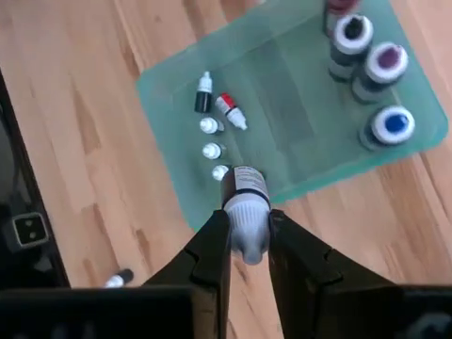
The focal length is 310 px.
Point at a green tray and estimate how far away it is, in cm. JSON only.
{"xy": [264, 56], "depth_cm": 35.8}
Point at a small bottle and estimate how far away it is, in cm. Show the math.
Pixel: (380, 73)
Edge pixels: (365, 63), (394, 83)
Apparent size = √((394 − 365)² + (83 − 63)²) = 35 px
Physical size ≈ 2.8 cm
Distance from the camera = focal length × physical size ÷ apparent size = 310 × 2.8 ÷ 35 = 24.8 cm
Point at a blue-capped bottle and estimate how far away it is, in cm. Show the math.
Pixel: (389, 130)
Edge pixels: (378, 112), (395, 145)
Apparent size = √((395 − 378)² + (145 − 112)²) = 37 px
Physical size ≈ 2.9 cm
Distance from the camera = focal length × physical size ÷ apparent size = 310 × 2.9 ÷ 37 = 24.3 cm
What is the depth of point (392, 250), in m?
0.32
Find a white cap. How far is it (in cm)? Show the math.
Pixel: (247, 207)
Edge pixels: (246, 193), (246, 264)
Apparent size = 264 − 193 = 71 px
Physical size ≈ 2.3 cm
Distance from the camera = focal length × physical size ÷ apparent size = 310 × 2.3 ÷ 71 = 10.0 cm
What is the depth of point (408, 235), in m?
0.32
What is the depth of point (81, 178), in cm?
44.7
